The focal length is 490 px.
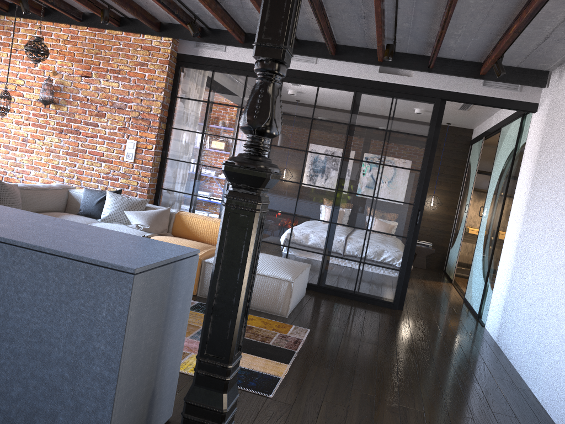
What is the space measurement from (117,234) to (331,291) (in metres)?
3.65

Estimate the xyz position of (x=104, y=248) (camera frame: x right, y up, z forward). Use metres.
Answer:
(-0.71, -0.13, 1.94)

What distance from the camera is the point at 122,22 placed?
226 inches

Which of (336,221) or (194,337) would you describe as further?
(336,221)

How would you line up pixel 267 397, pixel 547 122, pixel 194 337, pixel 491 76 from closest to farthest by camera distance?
1. pixel 267 397
2. pixel 194 337
3. pixel 547 122
4. pixel 491 76

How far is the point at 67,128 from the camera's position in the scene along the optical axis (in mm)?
6023

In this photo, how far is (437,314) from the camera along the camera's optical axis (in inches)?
222

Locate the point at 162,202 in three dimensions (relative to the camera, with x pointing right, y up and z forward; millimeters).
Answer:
(-1475, 151, 6015)

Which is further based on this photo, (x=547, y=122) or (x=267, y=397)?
(x=547, y=122)

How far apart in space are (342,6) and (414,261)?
5997 millimetres

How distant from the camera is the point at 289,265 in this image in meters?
4.87

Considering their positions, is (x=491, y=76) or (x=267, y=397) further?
(x=491, y=76)

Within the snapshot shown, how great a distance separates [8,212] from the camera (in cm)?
234

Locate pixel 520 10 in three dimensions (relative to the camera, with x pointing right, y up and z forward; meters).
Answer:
(1.72, 1.48, 3.54)

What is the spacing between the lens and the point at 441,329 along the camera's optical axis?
4.99m

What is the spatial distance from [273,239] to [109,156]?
223 cm

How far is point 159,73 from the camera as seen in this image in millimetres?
5732

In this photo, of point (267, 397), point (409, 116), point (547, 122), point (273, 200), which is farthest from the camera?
point (273, 200)

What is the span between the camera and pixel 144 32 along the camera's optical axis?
5697 millimetres

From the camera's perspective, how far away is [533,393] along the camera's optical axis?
11.9ft

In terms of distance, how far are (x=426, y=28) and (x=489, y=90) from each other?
130cm

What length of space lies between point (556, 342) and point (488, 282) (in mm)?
2449

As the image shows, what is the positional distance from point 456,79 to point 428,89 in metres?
0.29
